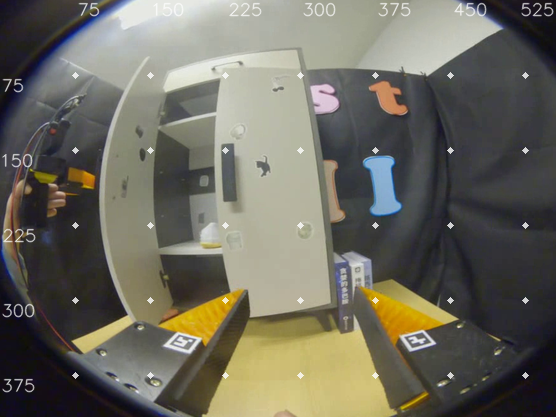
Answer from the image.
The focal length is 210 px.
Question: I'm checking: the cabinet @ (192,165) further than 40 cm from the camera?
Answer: yes

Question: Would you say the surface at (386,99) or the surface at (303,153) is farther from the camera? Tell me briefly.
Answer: That would be the surface at (386,99).

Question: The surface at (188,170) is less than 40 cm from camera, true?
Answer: no

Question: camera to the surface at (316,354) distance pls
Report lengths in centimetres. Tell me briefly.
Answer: That's 37.2 cm.

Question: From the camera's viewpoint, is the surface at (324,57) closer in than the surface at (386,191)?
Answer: no

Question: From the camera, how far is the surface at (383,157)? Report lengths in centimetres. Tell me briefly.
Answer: That's 84.8 cm.

